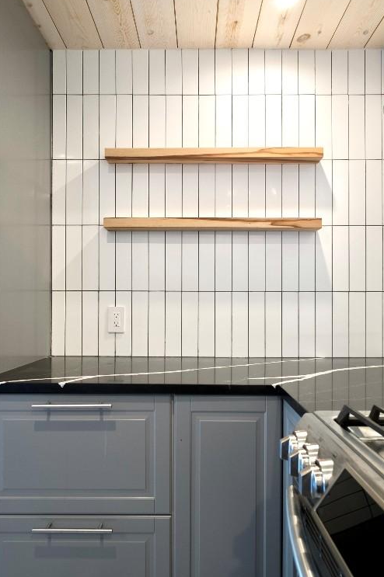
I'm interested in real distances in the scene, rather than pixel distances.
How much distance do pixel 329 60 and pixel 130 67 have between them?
2.88 ft

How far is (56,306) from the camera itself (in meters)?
2.00

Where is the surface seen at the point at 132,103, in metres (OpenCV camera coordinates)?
(-0.26, -0.82, 2.00)

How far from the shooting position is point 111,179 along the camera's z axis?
6.55ft

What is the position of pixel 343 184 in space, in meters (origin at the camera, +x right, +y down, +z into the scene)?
(0.66, -0.46, 1.99)

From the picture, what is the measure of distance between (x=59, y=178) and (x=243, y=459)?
1406mm

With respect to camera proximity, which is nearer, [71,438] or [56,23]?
[71,438]

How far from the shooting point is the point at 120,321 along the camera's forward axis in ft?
6.48

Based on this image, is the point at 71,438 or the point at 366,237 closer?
the point at 71,438

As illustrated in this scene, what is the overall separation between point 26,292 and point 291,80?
4.75 ft

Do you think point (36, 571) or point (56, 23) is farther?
point (56, 23)

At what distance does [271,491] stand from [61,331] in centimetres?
112

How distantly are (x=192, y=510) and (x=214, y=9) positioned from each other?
70.2 inches

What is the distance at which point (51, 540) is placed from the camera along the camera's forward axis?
1377 millimetres

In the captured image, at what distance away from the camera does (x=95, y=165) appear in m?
2.00

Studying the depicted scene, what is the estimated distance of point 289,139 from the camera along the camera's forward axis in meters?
1.99

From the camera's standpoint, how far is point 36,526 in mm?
1380

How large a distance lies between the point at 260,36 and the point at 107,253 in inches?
44.2

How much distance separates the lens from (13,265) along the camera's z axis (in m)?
1.65

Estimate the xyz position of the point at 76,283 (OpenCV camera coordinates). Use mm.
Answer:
(-509, -20, 2000)

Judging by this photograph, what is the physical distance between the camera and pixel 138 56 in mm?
2006
